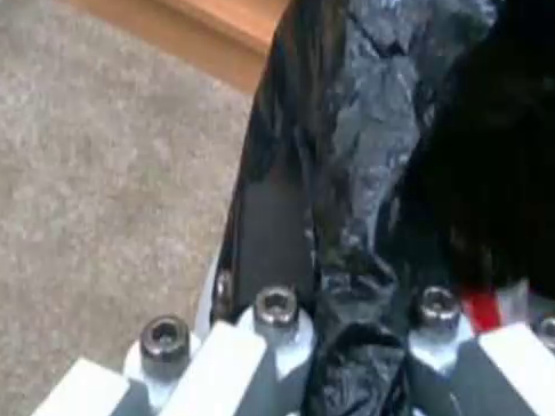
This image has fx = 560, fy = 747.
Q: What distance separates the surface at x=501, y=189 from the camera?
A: It's roughly 23.8 centimeters from the lens.
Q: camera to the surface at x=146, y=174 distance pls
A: About 55.7 centimeters.
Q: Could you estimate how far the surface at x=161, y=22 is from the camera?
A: The depth is 64.5 centimeters.
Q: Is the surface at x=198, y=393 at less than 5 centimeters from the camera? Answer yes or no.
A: no
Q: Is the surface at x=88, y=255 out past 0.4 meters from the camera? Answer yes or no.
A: yes
